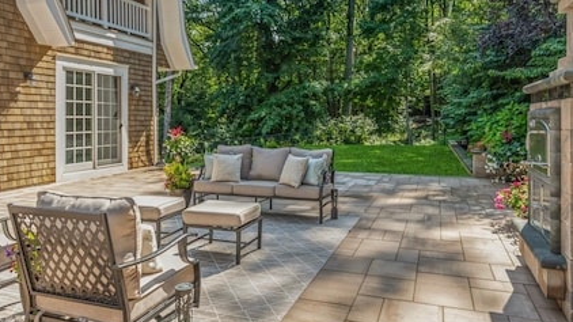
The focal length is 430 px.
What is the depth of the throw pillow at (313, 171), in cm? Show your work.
Edge pixels: (320, 157), (312, 185)
True size: about 40.3 cm
Size in pixels = sqrt((320 - 312)^2 + (185 - 157)^2) = 29 px
Depth = focal length * true size / size in pixels = 430 * 40.3 / 29 = 597.6 cm
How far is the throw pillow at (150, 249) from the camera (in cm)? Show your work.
Edge pixels: (148, 224), (150, 274)
True size: about 31.8 cm
Size in pixels = sqrt((150 - 148)^2 + (274 - 224)^2) = 50 px
Depth = focal length * true size / size in pixels = 430 * 31.8 / 50 = 273.5 cm
